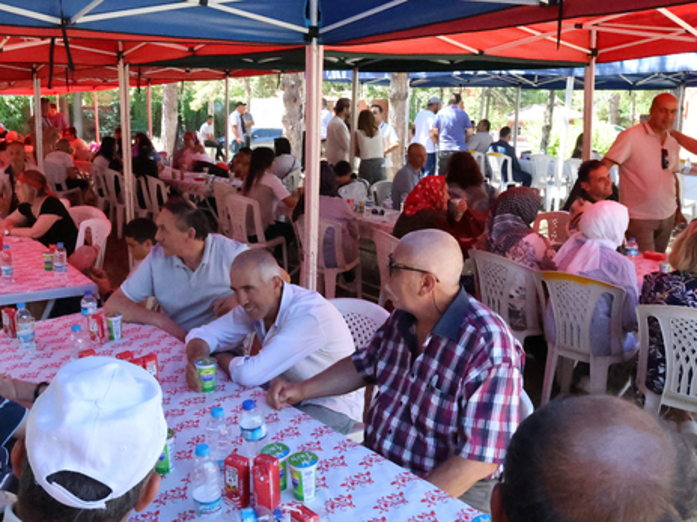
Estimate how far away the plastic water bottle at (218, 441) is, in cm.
229.6
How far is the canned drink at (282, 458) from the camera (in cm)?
199.4
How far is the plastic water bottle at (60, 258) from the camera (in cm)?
448.0
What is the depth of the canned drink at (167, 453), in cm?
207.2
